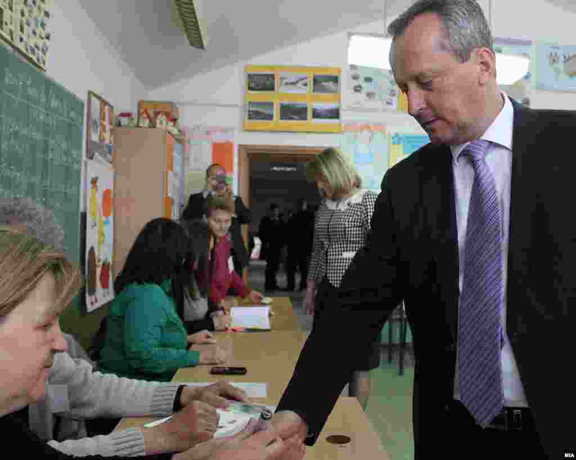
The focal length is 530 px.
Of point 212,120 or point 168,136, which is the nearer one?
point 168,136

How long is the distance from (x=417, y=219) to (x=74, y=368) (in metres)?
1.14

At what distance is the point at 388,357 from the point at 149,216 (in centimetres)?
240

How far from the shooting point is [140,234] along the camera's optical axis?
2.16 m

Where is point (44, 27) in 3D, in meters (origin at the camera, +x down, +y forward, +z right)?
(-1.04, 2.70, -1.25)

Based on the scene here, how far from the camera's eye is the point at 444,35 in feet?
3.36

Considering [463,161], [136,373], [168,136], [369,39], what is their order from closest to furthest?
1. [463,161]
2. [136,373]
3. [369,39]
4. [168,136]

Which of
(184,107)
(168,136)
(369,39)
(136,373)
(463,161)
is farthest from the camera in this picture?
(184,107)

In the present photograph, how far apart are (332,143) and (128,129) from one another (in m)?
2.21

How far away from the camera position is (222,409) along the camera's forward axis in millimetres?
1442

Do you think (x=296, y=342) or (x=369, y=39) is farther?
(x=369, y=39)

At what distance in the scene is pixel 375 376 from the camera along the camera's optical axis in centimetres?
422

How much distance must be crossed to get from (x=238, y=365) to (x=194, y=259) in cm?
88

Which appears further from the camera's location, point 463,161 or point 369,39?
point 369,39

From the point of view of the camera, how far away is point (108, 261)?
396 cm

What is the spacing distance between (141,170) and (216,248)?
1332mm

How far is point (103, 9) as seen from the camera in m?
3.47

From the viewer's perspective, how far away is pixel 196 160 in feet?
17.8

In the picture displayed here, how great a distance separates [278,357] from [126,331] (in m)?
0.59

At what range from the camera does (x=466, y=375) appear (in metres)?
1.01

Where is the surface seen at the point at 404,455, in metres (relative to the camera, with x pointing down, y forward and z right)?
(1.18, 2.75, 0.61)

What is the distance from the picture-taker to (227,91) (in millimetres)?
5461

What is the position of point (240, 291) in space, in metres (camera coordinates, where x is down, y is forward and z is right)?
(0.42, 3.58, -0.32)
